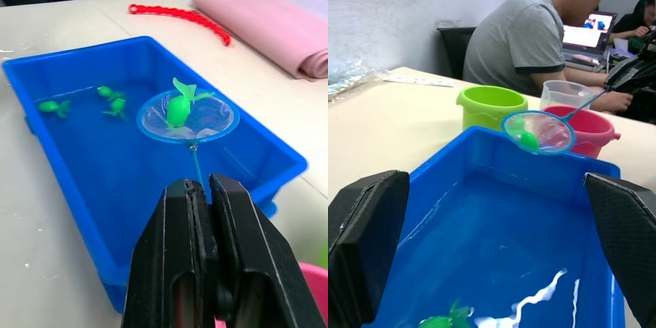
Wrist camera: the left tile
Estimate how far from the lens the point at (199,138) is. No need to be exact.
Approximately 19 cm

The green fish near (179,106) — depth? No need to be exact.
Approximately 20 cm

Between the green fish near (179,106) and the point at (133,22), what's the distance? No need to be exact.
Approximately 51 cm

Distance of the point at (226,160) from the lens? No need to be exact.
Approximately 31 cm

